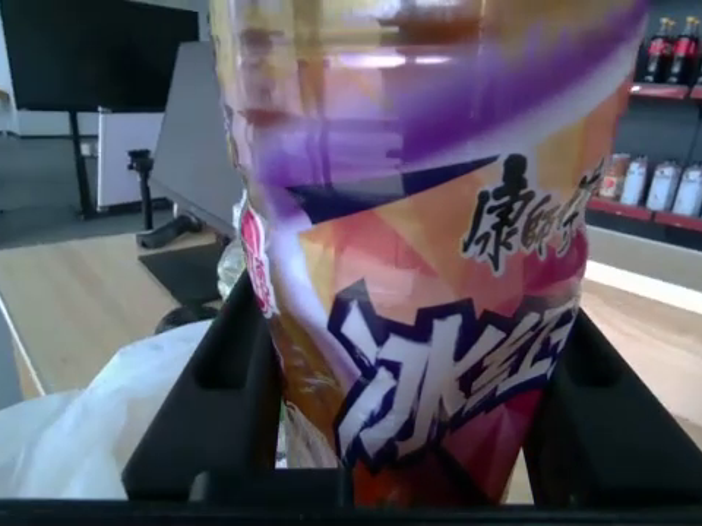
The z-distance from the camera to the surface at (35, 354) is 54.8cm.
From where the picture was taken, the surface at (180, 271) is about 76.0cm away.
The surface at (180, 272) lies at roughly 75.5cm from the camera.
distance from the surface at (35, 354) to the surface at (693, 123) is roughly 194.9cm
